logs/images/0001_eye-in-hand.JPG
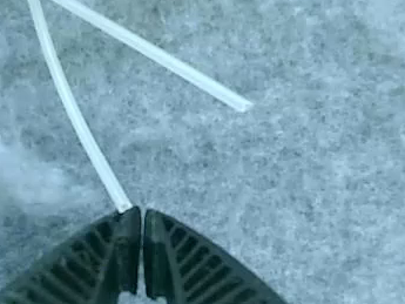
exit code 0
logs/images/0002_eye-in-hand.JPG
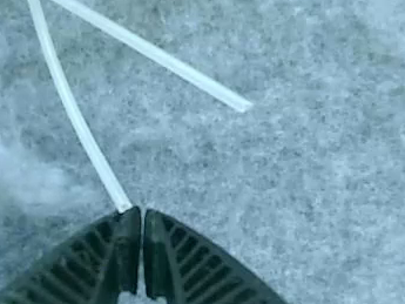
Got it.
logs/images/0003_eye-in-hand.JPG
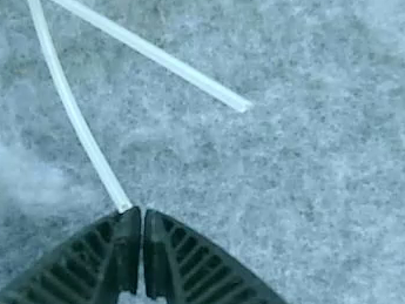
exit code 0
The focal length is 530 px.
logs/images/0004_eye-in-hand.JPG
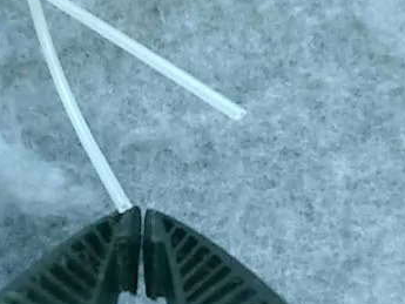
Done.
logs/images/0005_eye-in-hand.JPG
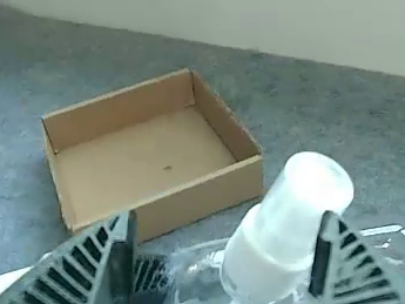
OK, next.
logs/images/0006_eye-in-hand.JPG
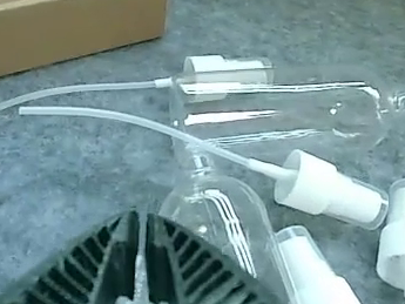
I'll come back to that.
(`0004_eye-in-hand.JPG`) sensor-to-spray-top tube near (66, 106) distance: 14 centimeters
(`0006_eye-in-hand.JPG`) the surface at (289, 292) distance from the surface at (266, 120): 9 centimeters
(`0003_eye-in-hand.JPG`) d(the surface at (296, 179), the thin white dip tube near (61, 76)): 7 centimeters
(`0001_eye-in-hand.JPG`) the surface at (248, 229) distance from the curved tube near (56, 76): 7 centimeters
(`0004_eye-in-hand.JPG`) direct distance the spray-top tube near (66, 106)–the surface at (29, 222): 3 centimeters
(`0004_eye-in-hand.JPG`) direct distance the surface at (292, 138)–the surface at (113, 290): 6 centimeters
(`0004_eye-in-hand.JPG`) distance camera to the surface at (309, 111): 14 centimeters
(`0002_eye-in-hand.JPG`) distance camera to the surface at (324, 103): 14 centimeters
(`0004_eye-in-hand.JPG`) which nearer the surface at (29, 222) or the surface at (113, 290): the surface at (113, 290)
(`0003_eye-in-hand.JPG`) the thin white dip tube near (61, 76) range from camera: 14 centimeters
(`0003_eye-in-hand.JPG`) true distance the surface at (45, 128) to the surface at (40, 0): 4 centimeters
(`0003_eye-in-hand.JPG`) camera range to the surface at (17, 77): 14 centimeters
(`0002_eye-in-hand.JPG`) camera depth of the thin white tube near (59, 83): 14 centimeters
